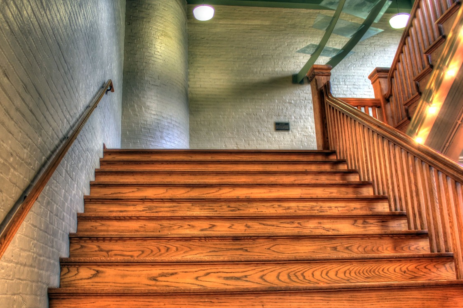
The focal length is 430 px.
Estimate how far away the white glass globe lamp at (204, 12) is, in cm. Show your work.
Endpoints: (192, 11), (214, 11)
Physical size ≈ 29.4 cm
Apparent size = 214 − 192 = 22 px
Depth = focal length × physical size / apparent size = 430 × 29.4 / 22 = 574.6 cm
